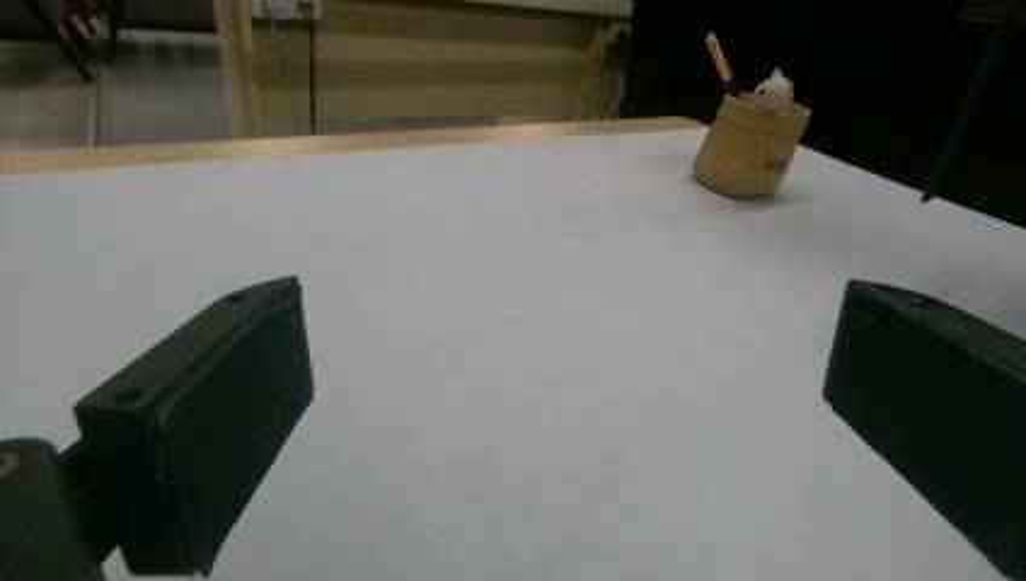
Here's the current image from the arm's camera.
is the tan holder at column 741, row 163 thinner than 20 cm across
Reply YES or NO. YES.
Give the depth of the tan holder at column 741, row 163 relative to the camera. Around 445 mm.
